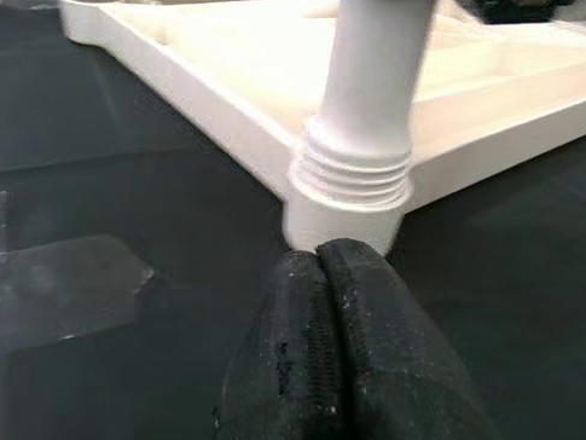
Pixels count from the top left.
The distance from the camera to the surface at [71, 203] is 22 centimetres.
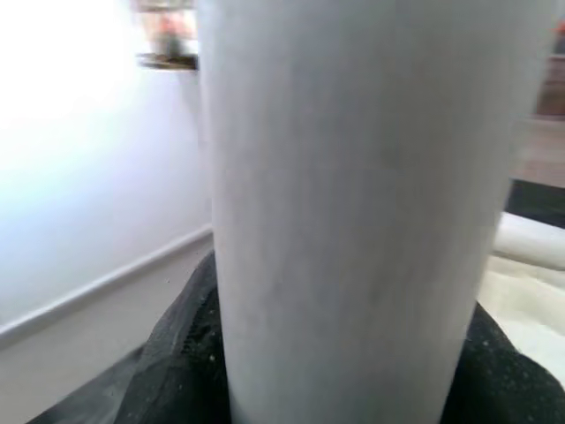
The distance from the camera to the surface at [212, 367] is 6 centimetres.
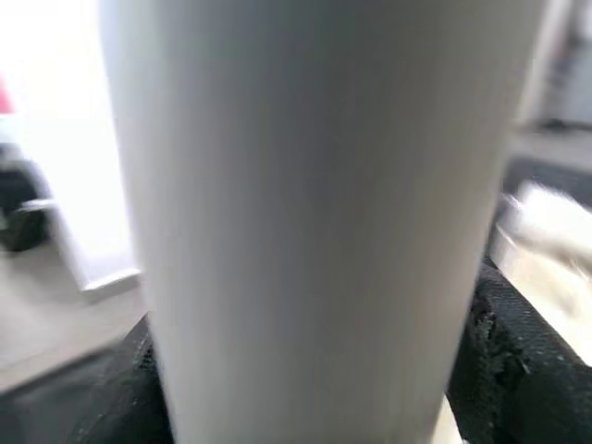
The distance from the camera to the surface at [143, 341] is 6 centimetres.
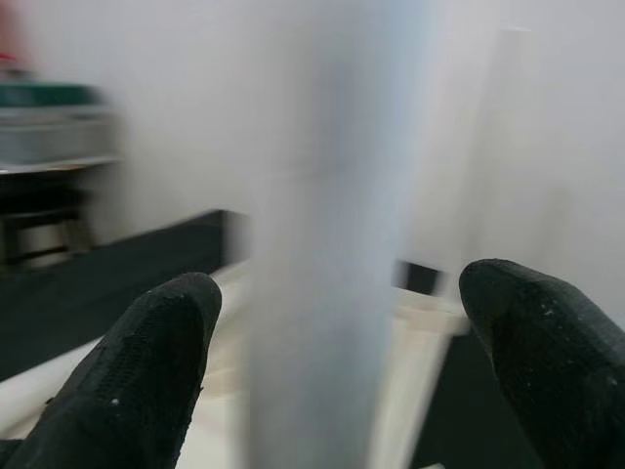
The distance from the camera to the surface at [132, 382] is 6 centimetres.
